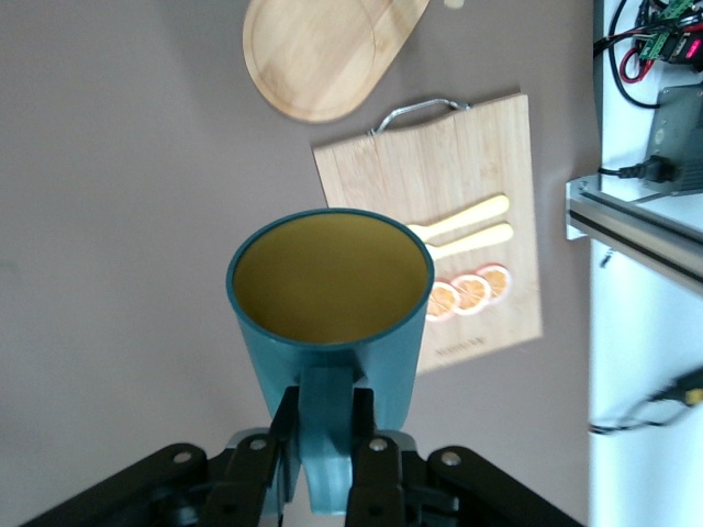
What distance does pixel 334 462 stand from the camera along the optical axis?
0.137 m

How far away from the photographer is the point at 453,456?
11.0 cm

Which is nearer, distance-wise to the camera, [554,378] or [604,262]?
[604,262]

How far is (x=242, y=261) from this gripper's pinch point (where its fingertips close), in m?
0.077

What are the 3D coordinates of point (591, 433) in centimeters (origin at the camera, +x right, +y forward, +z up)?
(40.9, 73.0, -28.5)

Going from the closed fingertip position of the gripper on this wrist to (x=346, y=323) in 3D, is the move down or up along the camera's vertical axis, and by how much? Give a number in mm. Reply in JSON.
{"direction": "up", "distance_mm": 32}

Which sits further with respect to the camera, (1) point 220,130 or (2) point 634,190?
(2) point 634,190

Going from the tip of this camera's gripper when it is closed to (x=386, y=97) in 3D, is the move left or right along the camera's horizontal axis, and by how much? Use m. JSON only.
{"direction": "right", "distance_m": 0.043}

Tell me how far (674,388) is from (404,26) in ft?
2.382

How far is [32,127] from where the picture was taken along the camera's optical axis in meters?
0.413

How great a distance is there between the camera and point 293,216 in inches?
7.71

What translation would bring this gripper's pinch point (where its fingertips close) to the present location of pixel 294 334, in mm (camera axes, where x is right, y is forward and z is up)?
(-22, 63, 27)

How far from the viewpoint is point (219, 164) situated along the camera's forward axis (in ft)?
1.489

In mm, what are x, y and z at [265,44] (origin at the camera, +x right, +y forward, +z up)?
(-86, 404, 214)

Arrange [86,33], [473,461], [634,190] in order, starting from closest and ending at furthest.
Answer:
[473,461], [86,33], [634,190]

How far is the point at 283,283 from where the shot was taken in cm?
21.2

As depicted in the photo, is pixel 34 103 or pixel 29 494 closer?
pixel 34 103

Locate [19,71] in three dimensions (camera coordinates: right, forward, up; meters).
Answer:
(-0.311, 0.392, 0.182)

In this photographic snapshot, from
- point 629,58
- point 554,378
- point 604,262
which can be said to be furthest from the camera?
point 554,378

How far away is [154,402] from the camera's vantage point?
1.870ft

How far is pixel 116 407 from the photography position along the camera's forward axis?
0.565m

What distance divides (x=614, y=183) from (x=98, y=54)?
59.4cm

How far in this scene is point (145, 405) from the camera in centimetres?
57.0

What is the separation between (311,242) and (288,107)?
27.7cm

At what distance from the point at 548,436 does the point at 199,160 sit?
0.688m

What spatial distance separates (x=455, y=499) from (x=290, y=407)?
0.062 meters

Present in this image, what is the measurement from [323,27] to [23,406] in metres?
0.585
